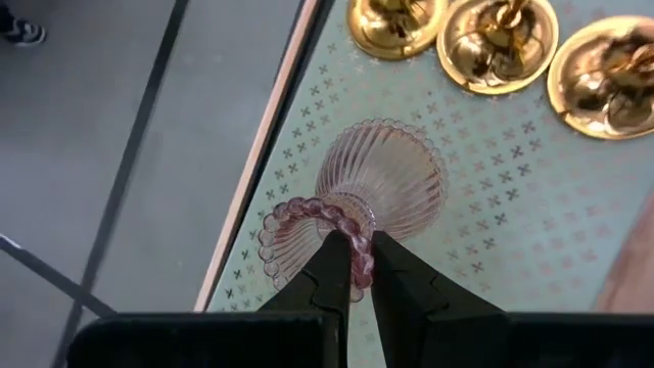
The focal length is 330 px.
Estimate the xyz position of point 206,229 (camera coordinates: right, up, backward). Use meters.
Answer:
(-0.515, -0.176, -1.387)

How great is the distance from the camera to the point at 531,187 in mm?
196

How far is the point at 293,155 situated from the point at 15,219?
2.29m

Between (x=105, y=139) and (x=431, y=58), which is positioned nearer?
(x=431, y=58)

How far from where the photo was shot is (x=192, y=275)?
1.39 meters

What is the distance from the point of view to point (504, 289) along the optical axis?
0.20 meters

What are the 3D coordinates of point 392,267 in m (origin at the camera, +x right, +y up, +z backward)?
(0.015, -0.019, -0.078)

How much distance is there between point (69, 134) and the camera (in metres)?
1.69

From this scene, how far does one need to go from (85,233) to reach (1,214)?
66.0 centimetres

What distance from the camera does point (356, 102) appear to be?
226 millimetres

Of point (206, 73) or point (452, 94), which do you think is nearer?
point (452, 94)

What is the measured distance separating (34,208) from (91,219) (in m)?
0.43

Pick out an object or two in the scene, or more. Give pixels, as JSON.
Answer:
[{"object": "translucent pink glass holder", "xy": [383, 184]}]

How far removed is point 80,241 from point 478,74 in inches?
77.49

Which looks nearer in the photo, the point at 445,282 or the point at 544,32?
the point at 445,282

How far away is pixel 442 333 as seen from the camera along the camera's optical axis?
0.05 m

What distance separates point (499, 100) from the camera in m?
0.20

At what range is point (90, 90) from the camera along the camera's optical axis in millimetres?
1669
